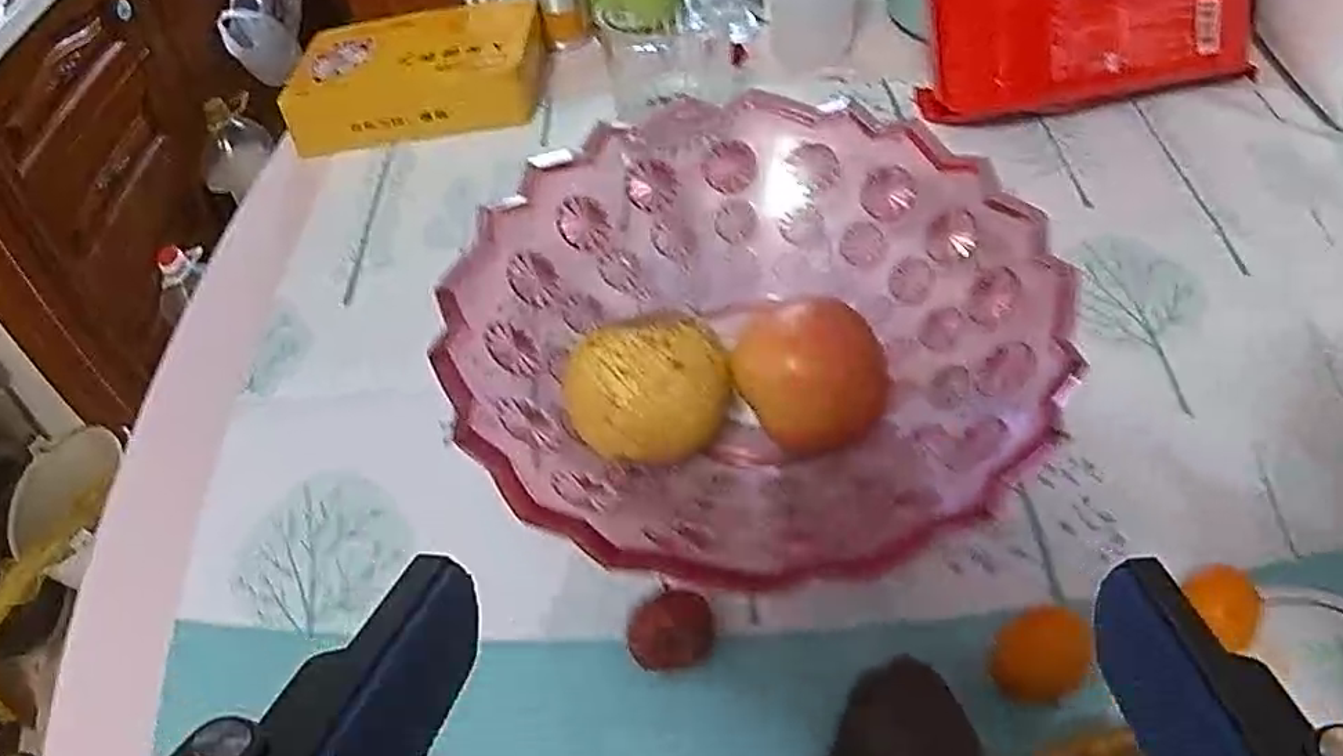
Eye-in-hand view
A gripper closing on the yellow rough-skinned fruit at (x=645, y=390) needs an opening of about 0.068 metres.
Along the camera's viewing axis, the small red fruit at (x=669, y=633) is 0.302 metres out.
